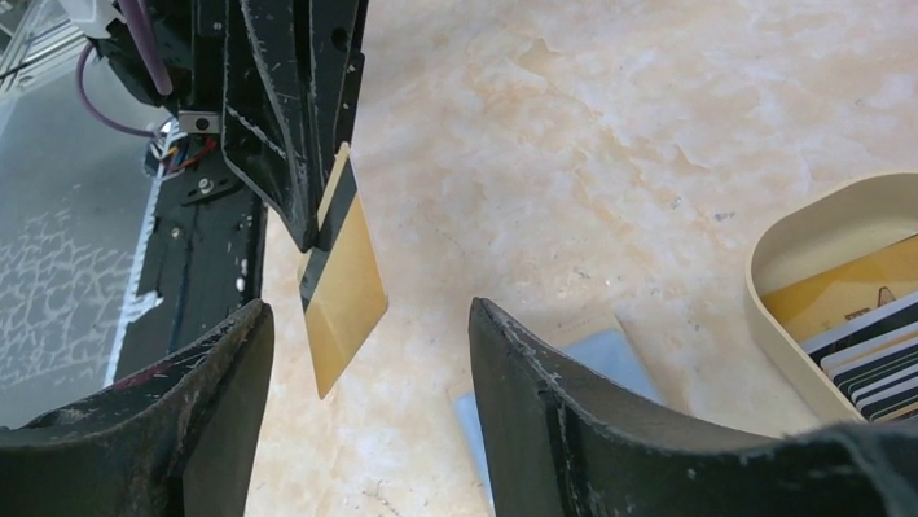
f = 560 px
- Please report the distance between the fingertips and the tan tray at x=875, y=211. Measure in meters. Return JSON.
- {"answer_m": 0.261}
